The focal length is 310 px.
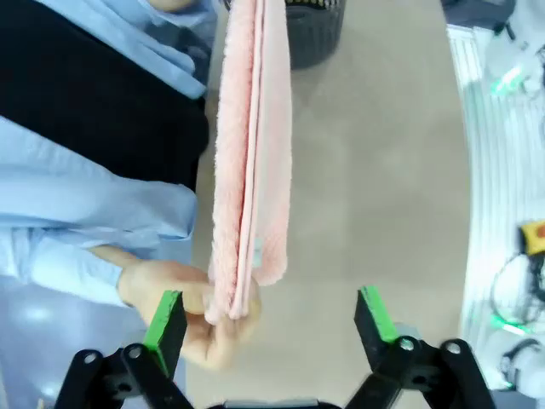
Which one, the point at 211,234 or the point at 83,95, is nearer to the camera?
the point at 83,95

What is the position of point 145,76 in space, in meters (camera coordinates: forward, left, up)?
(0.508, 0.236, 0.248)

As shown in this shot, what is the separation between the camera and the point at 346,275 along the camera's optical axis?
593 mm

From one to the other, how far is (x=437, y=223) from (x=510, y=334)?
0.390m

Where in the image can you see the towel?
[251,163]

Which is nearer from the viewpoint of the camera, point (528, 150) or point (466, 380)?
point (466, 380)

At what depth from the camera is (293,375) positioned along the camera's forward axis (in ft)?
1.932

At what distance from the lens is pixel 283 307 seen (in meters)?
0.611

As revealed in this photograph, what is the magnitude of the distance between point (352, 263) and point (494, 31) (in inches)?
35.89

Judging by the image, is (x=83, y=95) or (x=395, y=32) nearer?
(x=83, y=95)

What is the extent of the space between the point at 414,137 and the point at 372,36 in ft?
0.881

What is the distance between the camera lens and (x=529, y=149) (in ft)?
2.146

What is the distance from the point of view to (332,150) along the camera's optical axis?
24.56 inches

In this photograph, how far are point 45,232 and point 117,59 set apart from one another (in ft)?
1.014

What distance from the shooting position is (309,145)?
0.635m

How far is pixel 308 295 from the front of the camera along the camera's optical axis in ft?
1.982

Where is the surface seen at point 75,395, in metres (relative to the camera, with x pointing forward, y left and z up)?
(0.068, 0.059, -0.056)

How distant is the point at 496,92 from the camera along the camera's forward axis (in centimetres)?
68.0
